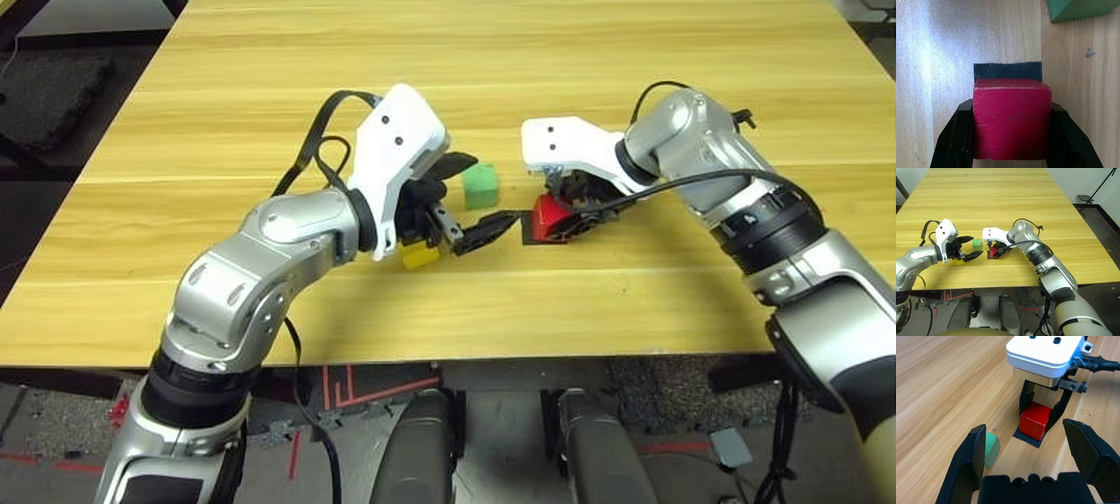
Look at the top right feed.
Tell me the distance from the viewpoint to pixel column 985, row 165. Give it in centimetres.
14 cm.

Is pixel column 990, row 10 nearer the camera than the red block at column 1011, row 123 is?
No.

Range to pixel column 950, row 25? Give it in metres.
0.14 m.

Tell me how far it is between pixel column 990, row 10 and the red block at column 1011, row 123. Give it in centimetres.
9 cm.

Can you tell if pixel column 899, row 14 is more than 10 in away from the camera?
No.

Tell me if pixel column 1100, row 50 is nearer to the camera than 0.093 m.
No.

